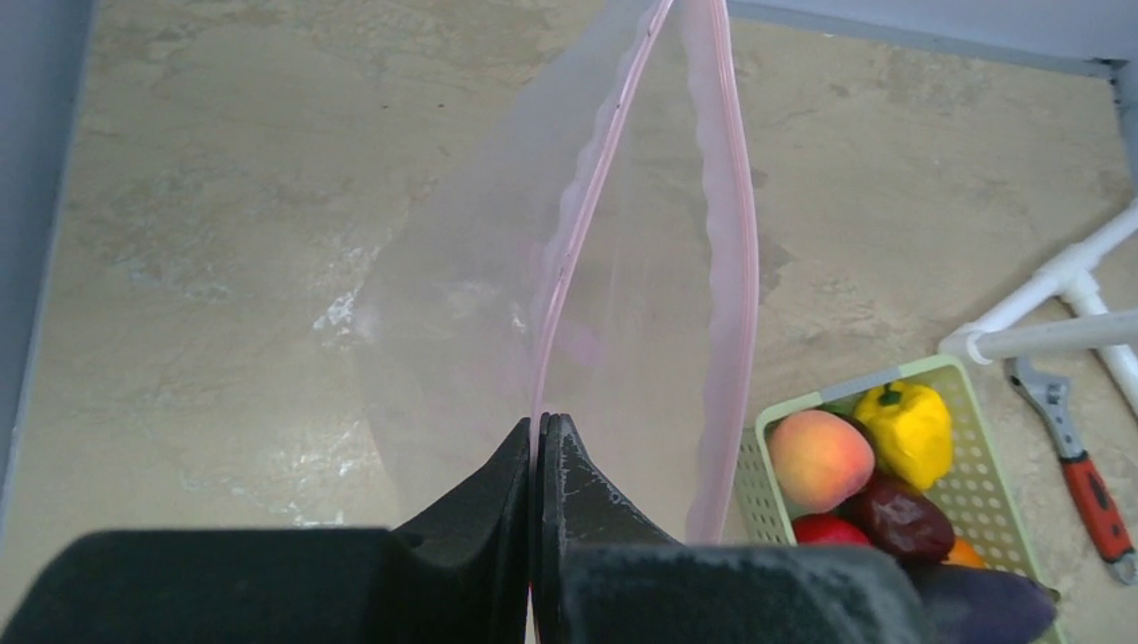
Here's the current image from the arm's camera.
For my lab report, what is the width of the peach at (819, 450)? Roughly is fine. The peach at (819, 450) has a width of 68mm.
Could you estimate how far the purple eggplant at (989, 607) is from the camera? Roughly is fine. The camera sees the purple eggplant at (989, 607) at a depth of 418mm.
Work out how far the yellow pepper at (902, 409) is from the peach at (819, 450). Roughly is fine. The distance from the yellow pepper at (902, 409) to the peach at (819, 450) is 135mm.
